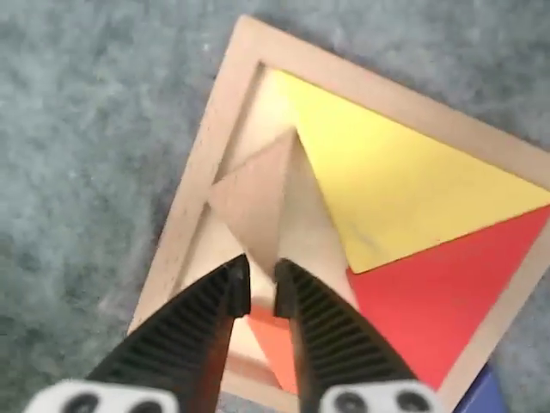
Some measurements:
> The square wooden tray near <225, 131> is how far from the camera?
Roughly 119 mm
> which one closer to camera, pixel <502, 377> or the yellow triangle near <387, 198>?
The yellow triangle near <387, 198>
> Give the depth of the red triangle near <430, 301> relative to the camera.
Roughly 130 mm
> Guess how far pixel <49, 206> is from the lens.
Roughly 137 mm
